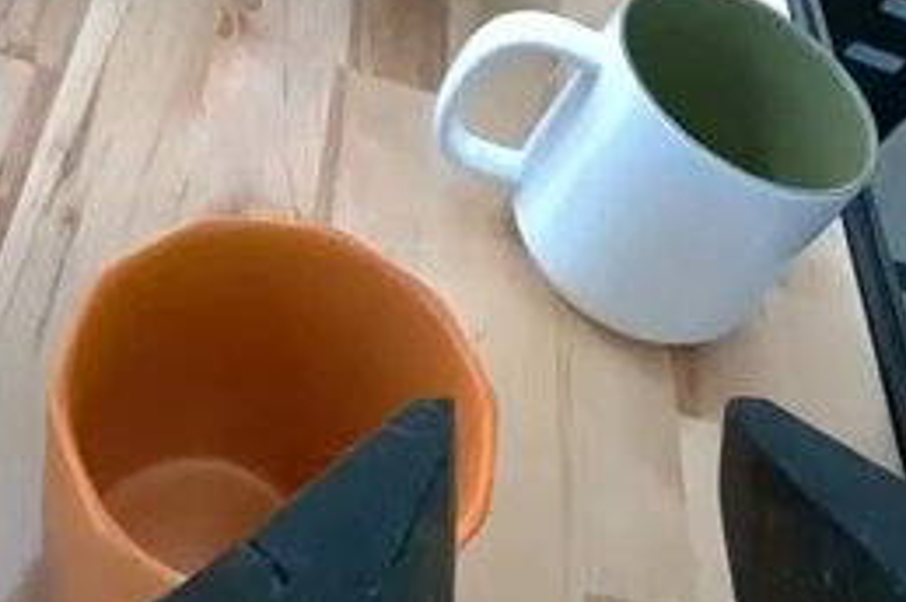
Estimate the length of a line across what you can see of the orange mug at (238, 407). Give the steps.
Actual size ≈ 8.8 cm
Opposite edges: (46, 458), (472, 346)
Size in pixels = √((472 − 46)² + (458 − 346)²) = 440 px
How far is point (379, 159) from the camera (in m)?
0.405
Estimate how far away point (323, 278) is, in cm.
25.2
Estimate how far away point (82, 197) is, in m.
0.344
